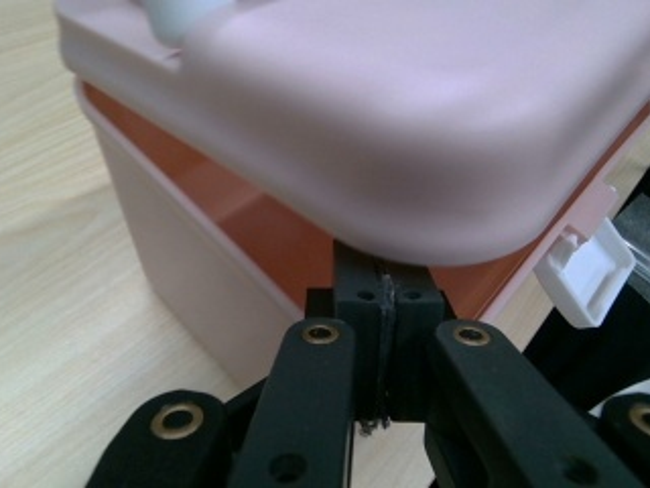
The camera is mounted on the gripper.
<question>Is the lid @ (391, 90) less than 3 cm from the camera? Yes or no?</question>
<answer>no</answer>
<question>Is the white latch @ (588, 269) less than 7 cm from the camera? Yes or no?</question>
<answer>no</answer>
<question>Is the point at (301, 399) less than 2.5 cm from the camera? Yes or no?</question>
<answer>no</answer>
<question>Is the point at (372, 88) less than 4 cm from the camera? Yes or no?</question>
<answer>no</answer>
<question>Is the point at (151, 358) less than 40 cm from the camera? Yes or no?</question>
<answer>yes</answer>
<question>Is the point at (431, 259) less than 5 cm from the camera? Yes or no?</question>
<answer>no</answer>
